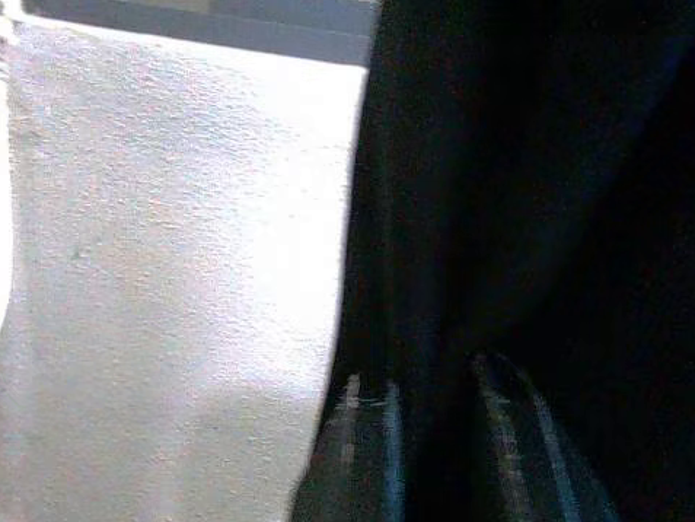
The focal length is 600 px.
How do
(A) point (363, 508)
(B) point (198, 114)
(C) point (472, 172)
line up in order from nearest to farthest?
(A) point (363, 508) < (C) point (472, 172) < (B) point (198, 114)

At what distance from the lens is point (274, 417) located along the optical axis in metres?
0.572

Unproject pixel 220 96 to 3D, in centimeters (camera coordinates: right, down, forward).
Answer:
(-11.6, -14.9, 54.9)

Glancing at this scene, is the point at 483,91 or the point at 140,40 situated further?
the point at 140,40

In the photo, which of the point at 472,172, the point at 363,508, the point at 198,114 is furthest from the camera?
the point at 198,114

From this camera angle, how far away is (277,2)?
1.838 feet

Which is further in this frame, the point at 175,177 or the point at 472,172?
the point at 175,177

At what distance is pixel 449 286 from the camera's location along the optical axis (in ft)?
0.305

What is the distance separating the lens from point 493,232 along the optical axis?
0.091m

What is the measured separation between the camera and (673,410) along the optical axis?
85mm

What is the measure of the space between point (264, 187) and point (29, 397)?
323 millimetres

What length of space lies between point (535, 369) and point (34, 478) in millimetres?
654

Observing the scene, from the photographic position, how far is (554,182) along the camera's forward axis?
8.6 cm

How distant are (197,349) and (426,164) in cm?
51.5

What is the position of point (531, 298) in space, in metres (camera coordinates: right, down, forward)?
(0.028, 0.006, 0.091)

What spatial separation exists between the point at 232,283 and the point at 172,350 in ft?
0.297

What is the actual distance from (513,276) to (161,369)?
54.0 centimetres

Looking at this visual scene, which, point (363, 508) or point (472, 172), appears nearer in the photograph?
point (363, 508)

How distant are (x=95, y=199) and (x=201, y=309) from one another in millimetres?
146

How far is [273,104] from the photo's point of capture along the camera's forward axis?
1.786 ft

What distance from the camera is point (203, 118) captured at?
551mm

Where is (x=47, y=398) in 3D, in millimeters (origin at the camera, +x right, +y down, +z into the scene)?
(-303, 139, 592)

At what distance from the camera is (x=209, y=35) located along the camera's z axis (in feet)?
1.819
